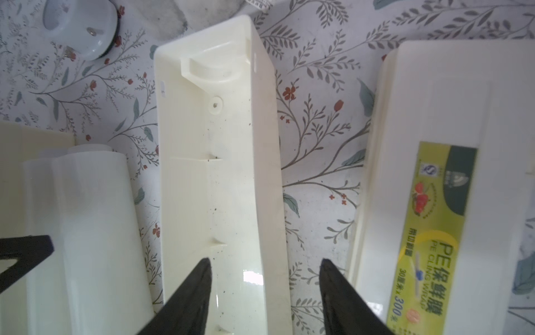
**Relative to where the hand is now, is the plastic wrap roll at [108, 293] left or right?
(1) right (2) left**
2

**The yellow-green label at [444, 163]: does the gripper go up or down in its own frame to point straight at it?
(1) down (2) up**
2

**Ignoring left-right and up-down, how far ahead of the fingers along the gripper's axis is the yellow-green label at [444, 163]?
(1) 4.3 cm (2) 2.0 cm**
1

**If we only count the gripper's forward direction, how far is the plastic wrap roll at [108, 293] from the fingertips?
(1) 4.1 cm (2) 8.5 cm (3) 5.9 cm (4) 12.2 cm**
3

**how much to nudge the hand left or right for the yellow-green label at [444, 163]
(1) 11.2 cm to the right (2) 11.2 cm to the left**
1

